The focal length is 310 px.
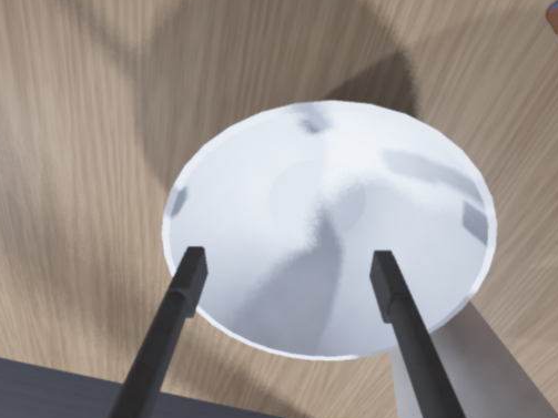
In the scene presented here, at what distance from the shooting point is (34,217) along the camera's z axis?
0.676 feet

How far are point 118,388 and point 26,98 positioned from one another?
53.9 cm

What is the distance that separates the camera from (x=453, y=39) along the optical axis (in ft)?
0.430

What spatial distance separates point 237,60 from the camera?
0.467ft

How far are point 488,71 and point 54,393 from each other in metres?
0.688

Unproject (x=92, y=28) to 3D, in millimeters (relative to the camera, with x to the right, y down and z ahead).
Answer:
(-89, -87, 139)

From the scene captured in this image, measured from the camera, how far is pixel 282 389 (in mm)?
297

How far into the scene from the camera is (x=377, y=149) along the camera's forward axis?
149 millimetres

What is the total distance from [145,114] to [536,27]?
0.189m

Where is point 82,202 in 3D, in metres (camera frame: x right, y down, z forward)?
(-0.126, -0.005, 0.196)

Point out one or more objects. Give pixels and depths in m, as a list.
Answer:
- bowl (325, 223): 0.187 m
- cup (490, 411): 0.134 m

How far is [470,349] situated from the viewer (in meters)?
0.158

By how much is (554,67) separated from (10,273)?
0.365m

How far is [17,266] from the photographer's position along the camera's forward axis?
23.3 centimetres

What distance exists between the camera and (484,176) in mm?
167
